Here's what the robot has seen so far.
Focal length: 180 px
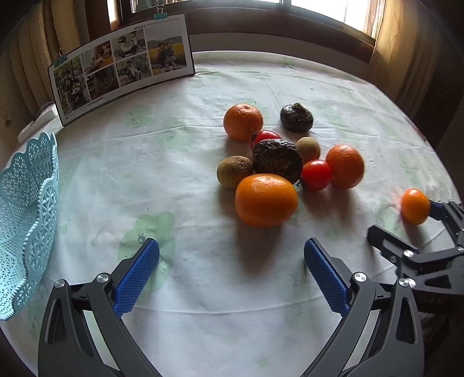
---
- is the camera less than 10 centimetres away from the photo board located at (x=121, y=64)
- No
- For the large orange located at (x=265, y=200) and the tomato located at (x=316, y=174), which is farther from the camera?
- The tomato
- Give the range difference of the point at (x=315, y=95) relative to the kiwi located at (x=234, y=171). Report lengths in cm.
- 12.5 centimetres
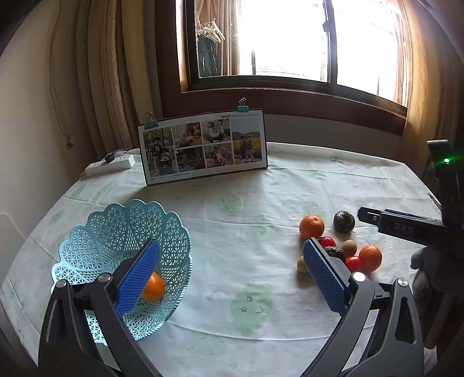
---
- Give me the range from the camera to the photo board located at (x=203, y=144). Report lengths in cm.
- 38.4 centimetres
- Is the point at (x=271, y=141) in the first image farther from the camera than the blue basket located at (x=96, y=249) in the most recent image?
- No
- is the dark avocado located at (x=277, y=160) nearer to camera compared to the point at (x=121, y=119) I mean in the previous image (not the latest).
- Yes
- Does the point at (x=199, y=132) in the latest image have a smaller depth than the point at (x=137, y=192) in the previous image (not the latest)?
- No
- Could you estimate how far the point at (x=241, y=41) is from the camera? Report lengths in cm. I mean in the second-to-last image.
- 49.7 centimetres
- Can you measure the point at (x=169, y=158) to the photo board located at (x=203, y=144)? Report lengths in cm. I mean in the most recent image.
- 8.4 centimetres
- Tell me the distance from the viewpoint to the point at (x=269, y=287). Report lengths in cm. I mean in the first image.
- 10.0 centimetres
